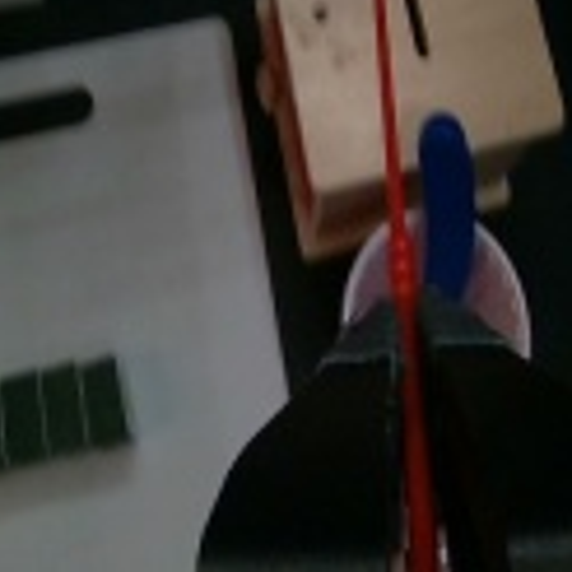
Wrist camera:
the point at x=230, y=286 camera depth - 48.5 cm.
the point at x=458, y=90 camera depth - 40.0 cm.
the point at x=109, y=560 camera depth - 45.5 cm.
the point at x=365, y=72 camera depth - 39.9 cm.
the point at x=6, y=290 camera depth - 47.7 cm.
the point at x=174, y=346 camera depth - 47.7 cm.
